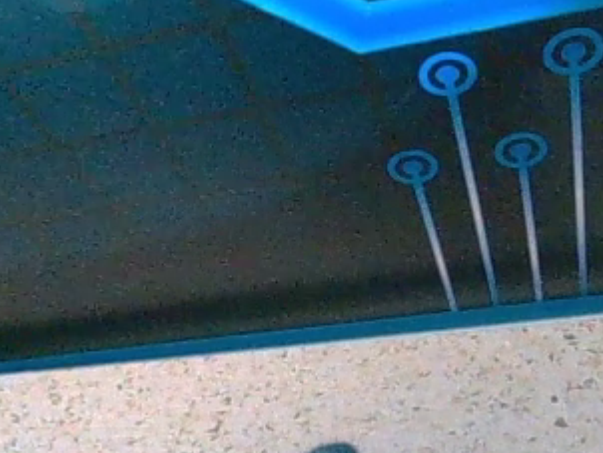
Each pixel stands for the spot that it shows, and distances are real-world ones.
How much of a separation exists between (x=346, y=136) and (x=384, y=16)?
1.95 inches

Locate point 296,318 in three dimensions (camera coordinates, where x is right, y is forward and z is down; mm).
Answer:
(-2, 352, 42)

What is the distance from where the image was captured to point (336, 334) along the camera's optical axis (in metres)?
0.341

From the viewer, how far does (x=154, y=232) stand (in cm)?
31.2

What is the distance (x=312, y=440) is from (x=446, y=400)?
0.187 ft

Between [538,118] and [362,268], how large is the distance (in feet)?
0.335

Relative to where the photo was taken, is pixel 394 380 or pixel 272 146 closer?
pixel 272 146

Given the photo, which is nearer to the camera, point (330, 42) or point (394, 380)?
point (330, 42)

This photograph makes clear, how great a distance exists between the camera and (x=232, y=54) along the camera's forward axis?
23.7 cm

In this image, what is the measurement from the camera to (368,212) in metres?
0.292

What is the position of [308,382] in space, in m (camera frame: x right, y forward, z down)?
(0.003, 0.332, 0.067)

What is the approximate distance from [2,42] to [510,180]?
0.557 feet

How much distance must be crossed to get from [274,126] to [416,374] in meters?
0.124

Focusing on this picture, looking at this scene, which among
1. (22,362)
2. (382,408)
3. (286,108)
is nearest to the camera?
(286,108)

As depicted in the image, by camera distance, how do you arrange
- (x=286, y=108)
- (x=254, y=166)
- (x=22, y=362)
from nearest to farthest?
(x=286, y=108), (x=254, y=166), (x=22, y=362)

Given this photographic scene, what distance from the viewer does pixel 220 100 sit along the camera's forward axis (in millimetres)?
252

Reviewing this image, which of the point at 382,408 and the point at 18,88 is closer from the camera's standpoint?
the point at 18,88

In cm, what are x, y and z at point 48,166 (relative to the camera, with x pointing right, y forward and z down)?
(-9.0, 28.3, -2.1)

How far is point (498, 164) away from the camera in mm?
267

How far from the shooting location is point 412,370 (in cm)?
32.0

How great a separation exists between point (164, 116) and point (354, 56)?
0.067 m

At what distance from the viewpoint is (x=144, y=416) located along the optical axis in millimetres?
347

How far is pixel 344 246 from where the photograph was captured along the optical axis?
1.019 feet
